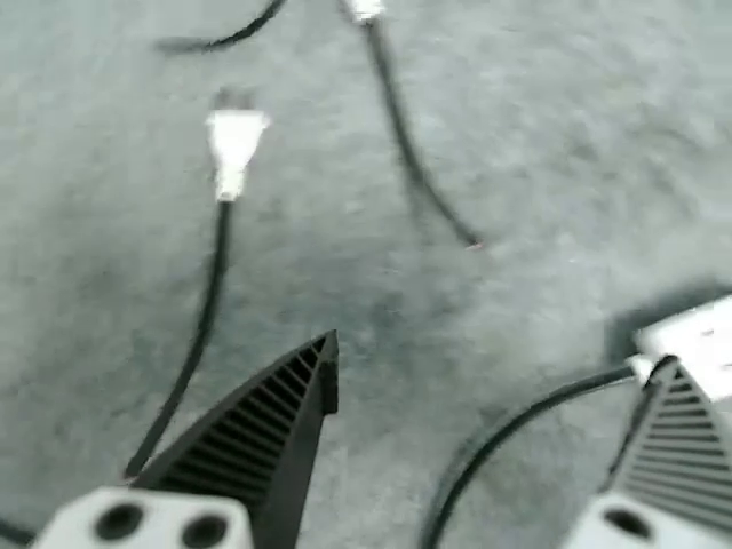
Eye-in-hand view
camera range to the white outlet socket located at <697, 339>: 18.0 centimeters
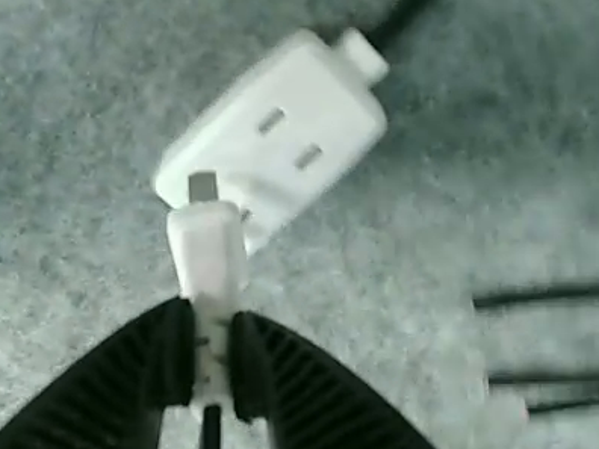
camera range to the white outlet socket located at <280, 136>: 15.3 centimeters
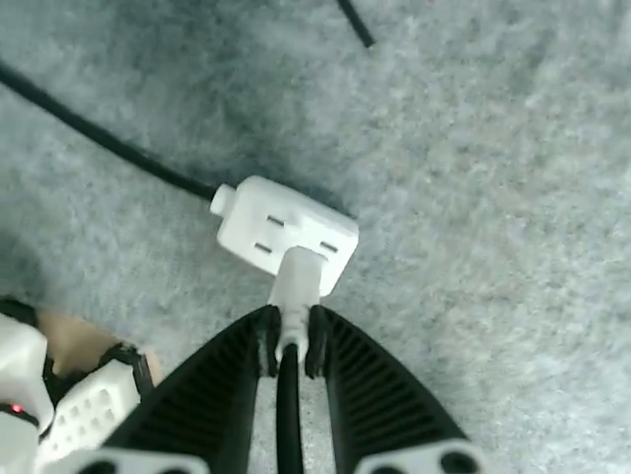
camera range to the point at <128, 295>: 19.5 centimeters
